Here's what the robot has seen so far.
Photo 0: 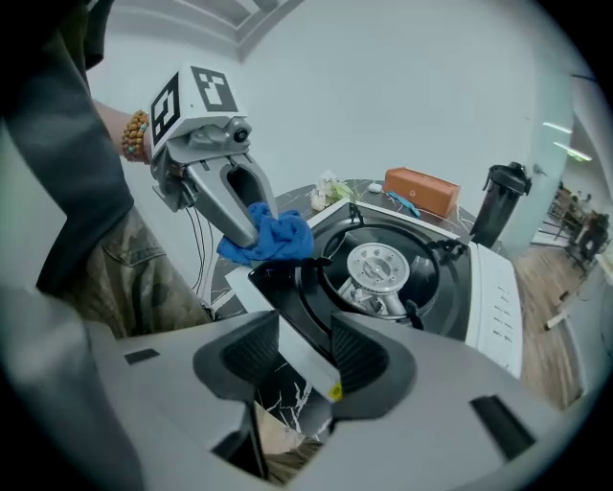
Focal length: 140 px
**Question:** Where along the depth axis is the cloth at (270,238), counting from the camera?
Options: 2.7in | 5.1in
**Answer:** 5.1in

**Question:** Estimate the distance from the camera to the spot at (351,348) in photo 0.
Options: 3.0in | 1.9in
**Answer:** 3.0in

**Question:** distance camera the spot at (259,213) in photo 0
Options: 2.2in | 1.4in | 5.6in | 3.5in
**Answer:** 5.6in

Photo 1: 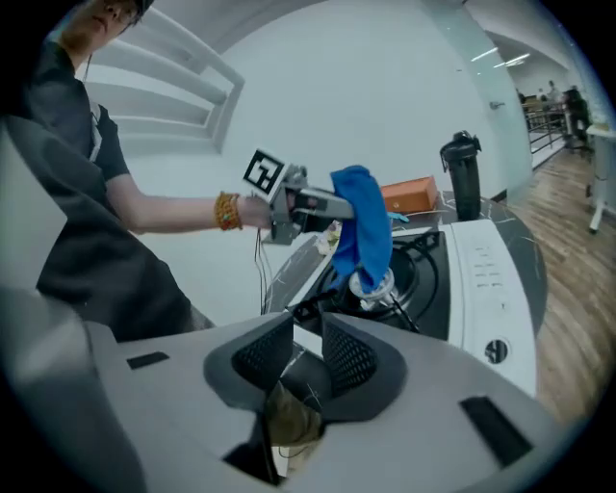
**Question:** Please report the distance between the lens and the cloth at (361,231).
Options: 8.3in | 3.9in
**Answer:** 8.3in

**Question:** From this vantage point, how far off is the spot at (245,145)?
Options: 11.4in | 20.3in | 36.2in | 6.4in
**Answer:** 36.2in

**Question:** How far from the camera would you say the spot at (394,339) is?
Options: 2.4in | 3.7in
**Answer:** 2.4in

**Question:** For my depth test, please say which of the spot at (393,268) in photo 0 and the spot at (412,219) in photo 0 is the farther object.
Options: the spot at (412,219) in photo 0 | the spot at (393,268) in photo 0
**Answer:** the spot at (412,219) in photo 0

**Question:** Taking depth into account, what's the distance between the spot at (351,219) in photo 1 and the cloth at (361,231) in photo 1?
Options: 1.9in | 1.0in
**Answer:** 1.0in

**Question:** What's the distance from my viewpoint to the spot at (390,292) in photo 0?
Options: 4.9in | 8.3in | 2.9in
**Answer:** 4.9in

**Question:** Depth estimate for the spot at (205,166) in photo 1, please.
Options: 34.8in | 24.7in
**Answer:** 34.8in

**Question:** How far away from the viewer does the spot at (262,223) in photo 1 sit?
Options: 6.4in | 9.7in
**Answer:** 9.7in

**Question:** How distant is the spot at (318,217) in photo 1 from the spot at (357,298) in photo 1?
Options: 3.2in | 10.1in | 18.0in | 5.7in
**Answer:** 5.7in

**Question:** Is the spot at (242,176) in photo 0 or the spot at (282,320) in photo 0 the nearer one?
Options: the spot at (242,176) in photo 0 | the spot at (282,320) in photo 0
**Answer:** the spot at (282,320) in photo 0

